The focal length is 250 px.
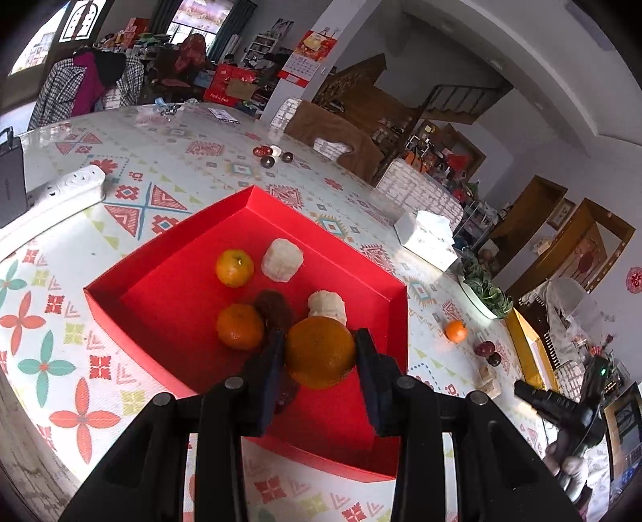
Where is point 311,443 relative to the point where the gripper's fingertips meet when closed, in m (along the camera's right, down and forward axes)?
(-0.006, 0.087, 0.013)

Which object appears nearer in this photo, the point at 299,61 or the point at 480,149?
the point at 299,61

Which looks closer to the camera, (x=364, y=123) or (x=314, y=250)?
(x=314, y=250)

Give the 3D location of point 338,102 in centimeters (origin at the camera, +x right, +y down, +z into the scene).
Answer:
(28.2, -265.2, 324.8)

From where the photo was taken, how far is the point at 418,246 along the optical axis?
1.610 ft

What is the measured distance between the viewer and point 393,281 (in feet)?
1.001

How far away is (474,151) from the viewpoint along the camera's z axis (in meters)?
3.729

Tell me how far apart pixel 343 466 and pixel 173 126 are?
1.981ft

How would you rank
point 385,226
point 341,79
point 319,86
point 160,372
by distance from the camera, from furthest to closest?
point 341,79 → point 319,86 → point 385,226 → point 160,372

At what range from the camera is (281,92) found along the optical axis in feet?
6.921

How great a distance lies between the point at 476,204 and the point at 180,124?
14.074 feet

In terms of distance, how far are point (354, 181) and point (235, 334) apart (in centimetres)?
63.2

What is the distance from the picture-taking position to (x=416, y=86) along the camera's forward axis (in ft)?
11.708

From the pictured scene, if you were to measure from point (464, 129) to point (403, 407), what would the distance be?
526.7 cm

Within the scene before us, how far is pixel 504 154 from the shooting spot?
345.2 cm

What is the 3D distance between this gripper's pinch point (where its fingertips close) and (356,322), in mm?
138

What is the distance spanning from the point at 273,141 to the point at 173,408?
2.217 feet

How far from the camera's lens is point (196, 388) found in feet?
0.437

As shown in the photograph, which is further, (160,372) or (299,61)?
(299,61)

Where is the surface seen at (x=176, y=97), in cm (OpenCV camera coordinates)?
(-186.0, -224.1, 219.0)

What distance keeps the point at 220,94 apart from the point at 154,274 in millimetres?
2792

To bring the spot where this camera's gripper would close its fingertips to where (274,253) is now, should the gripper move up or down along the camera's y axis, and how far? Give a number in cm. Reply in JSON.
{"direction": "up", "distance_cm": 5.0}

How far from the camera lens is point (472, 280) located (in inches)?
20.11

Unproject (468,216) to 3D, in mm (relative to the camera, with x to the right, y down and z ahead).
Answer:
(2505, -918, 3575)

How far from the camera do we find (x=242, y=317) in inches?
6.34

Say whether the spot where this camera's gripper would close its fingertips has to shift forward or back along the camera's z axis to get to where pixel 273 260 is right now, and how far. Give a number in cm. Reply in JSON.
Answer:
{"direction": "forward", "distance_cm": 9.6}

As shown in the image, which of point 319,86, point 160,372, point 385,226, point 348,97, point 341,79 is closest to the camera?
point 160,372
